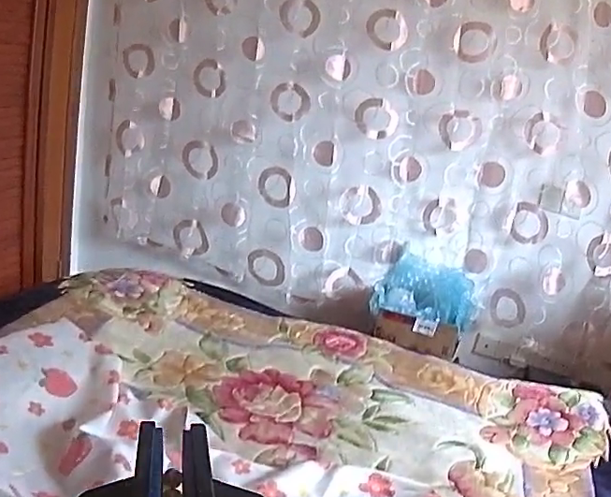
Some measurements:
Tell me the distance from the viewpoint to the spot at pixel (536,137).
189.9 cm
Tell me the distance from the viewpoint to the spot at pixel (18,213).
130.1 cm
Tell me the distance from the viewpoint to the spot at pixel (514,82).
187.8 cm
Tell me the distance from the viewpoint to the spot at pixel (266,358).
134.9 cm
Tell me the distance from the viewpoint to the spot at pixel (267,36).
203.8 cm
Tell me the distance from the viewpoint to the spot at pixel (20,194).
129.0 cm
